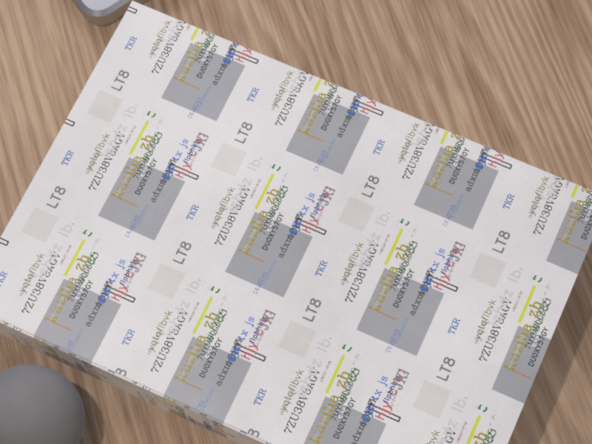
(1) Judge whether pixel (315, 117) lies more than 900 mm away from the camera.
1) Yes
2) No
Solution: 2) No
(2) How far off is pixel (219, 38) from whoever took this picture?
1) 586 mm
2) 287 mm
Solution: 1) 586 mm
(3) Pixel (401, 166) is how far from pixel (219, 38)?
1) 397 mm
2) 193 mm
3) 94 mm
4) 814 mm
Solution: 3) 94 mm
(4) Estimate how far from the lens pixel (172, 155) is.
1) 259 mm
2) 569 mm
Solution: 2) 569 mm
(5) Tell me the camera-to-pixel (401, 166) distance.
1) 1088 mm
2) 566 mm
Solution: 2) 566 mm
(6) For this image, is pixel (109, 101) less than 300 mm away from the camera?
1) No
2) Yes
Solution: 1) No
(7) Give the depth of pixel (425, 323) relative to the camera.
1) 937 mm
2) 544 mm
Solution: 2) 544 mm
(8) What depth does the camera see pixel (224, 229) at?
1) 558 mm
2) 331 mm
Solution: 1) 558 mm
